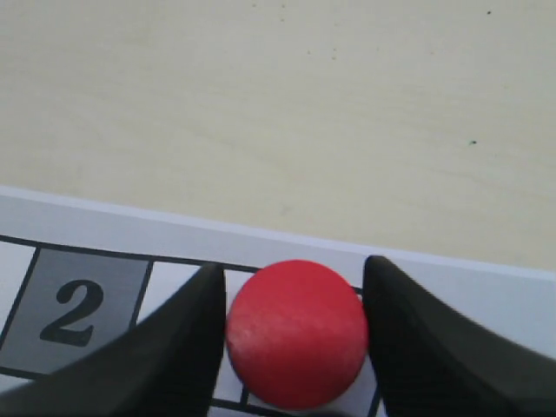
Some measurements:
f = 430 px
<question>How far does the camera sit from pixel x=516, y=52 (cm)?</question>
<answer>20.0 centimetres</answer>
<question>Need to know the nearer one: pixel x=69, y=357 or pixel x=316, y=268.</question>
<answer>pixel x=316, y=268</answer>
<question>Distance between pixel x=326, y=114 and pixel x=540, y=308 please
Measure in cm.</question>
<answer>11.0 centimetres</answer>
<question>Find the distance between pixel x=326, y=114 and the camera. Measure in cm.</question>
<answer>19.0 centimetres</answer>
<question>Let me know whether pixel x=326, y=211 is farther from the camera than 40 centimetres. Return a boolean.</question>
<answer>false</answer>
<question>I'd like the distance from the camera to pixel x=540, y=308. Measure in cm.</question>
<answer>15.2 centimetres</answer>
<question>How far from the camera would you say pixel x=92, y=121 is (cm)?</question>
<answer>19.4 centimetres</answer>
